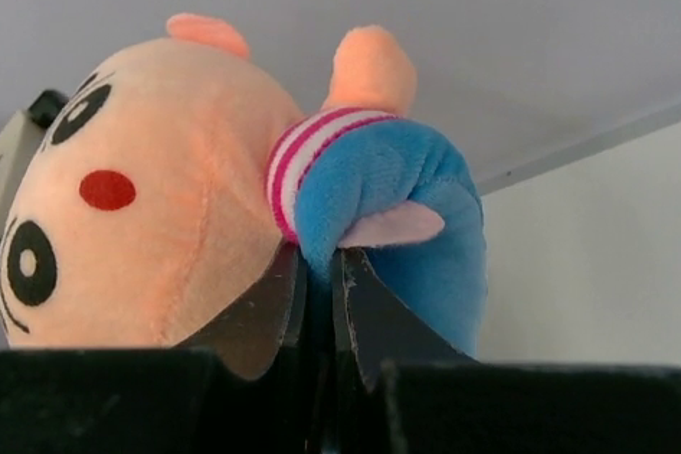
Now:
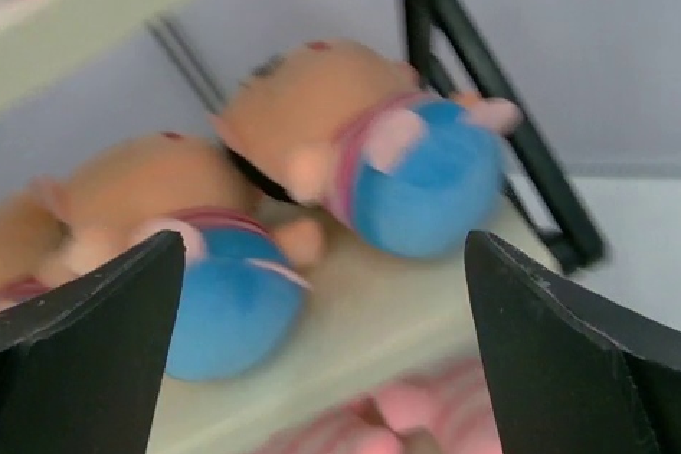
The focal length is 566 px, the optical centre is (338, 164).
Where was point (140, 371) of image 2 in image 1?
on the gripper
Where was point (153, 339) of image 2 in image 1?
on the gripper
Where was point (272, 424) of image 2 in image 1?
out of view
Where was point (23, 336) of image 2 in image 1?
on the gripper
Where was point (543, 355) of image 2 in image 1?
on the gripper
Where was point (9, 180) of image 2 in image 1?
out of view
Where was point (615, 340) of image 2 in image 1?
on the gripper
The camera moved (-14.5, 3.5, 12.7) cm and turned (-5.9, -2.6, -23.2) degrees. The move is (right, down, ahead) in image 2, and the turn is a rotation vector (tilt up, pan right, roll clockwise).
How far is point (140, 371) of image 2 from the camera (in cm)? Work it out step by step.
In image 1: it moves with the camera, so can't triangulate
Depth ≈ 11.4 cm
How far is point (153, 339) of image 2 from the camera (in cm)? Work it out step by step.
In image 1: it moves with the camera, so can't triangulate
Depth ≈ 12.2 cm
